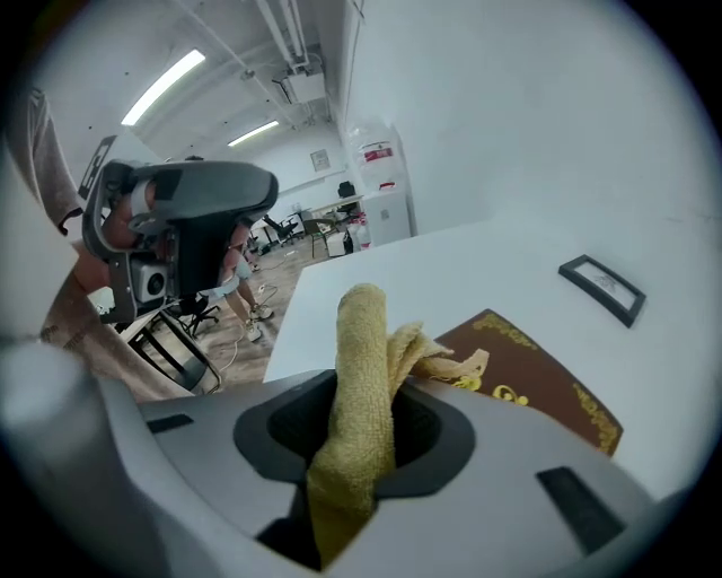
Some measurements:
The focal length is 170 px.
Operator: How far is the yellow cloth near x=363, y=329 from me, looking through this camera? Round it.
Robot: 0.1 meters.
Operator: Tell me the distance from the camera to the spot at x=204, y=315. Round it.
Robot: 2.1 meters.
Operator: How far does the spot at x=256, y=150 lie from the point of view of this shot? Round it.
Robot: 3.7 meters.
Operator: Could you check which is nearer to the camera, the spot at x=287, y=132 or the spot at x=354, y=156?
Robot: The spot at x=354, y=156.
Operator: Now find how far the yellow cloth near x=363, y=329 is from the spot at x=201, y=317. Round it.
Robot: 3.2 meters.
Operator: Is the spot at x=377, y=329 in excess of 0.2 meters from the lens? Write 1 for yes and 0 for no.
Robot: 0
